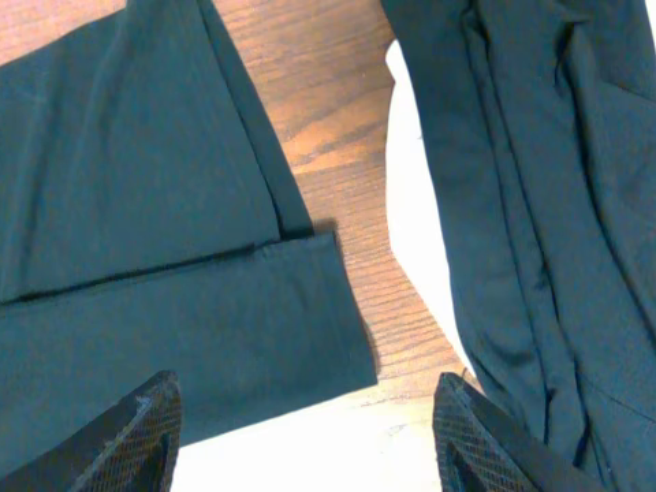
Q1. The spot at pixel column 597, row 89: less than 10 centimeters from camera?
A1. nope

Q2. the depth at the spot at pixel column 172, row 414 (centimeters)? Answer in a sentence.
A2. The spot at pixel column 172, row 414 appears at a camera distance of 8.9 centimeters.

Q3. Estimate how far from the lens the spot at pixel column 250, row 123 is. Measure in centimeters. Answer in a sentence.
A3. Looking through the camera, the spot at pixel column 250, row 123 is about 31.4 centimeters away.

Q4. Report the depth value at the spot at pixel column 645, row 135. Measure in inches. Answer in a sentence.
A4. The camera is separated from the spot at pixel column 645, row 135 by 10.9 inches.

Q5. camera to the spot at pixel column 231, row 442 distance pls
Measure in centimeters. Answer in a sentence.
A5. Seen from the camera, the spot at pixel column 231, row 442 lies at a depth of 29.6 centimeters.

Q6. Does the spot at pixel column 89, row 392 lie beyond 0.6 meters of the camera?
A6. nope

